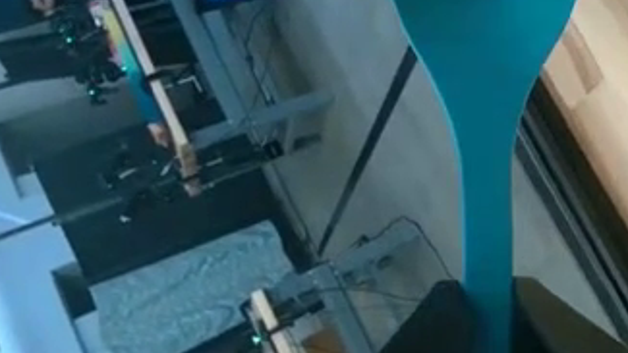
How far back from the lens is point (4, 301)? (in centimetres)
415.6
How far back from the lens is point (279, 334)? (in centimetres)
275.2
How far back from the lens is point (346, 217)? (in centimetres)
394.4
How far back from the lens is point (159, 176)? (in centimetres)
389.6
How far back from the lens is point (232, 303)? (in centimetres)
428.9
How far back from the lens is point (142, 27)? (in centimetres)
362.3
